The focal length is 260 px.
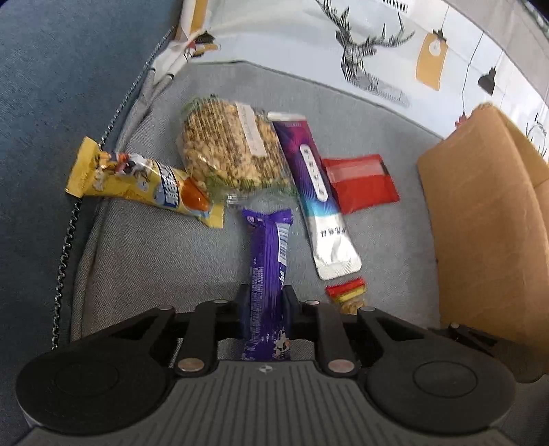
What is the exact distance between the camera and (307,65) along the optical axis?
29.2cm

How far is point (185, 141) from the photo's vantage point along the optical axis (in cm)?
16.0

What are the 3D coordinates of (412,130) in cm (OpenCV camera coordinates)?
(20.4, -14.1, 29.7)

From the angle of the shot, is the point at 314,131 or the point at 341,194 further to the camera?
the point at 314,131

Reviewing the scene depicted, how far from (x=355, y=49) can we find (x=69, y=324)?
485 mm

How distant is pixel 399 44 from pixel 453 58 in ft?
0.43

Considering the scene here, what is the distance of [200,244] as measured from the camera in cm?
17.8

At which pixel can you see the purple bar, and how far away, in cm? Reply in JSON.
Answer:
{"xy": [267, 260], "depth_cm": 15.1}

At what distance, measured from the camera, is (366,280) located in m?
0.20

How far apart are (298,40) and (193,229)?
12.69 inches

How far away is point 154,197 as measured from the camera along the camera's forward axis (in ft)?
0.53

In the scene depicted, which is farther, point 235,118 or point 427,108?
point 427,108

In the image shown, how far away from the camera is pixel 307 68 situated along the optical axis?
289 mm

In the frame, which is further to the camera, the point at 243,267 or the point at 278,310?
the point at 243,267

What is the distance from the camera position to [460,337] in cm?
13.0

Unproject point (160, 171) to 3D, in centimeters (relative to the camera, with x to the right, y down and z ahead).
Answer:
(-6.9, -3.8, 15.2)

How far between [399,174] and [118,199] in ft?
0.92

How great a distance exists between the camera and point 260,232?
16.1 centimetres
